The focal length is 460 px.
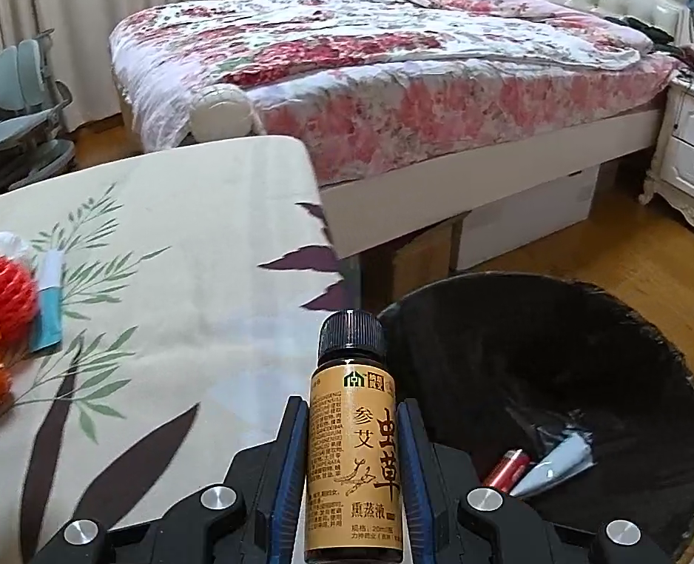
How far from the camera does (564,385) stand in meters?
0.378

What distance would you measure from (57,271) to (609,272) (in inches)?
55.68

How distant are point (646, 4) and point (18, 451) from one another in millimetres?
2376

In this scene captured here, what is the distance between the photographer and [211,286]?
0.262 metres

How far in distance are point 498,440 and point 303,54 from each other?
0.677 meters

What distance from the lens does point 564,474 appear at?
12.39 inches

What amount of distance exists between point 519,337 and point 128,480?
33.3cm

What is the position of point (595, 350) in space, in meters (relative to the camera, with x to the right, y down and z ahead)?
(0.216, 0.058, 0.351)

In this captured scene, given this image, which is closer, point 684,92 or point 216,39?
point 216,39

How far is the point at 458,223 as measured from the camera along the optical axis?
1.139 m

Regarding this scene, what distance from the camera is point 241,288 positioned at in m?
0.261

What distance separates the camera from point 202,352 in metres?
0.223

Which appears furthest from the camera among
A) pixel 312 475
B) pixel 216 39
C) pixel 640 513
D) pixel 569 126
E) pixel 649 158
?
pixel 649 158

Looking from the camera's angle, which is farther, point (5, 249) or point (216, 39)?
point (216, 39)

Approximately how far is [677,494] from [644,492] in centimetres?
3.4

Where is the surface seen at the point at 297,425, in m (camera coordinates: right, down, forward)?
(-0.012, 0.035, 0.106)

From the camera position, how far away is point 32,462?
16.5cm

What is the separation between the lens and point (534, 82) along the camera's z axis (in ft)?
3.065

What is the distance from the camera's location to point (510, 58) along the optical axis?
91.0 cm

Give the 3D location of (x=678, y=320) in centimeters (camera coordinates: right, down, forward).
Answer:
(96.5, 10.3, 107.6)

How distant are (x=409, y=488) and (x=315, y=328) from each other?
0.509ft

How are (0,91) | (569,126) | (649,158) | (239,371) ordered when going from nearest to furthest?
(239,371) → (569,126) → (649,158) → (0,91)

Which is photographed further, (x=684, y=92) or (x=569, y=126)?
(x=684, y=92)
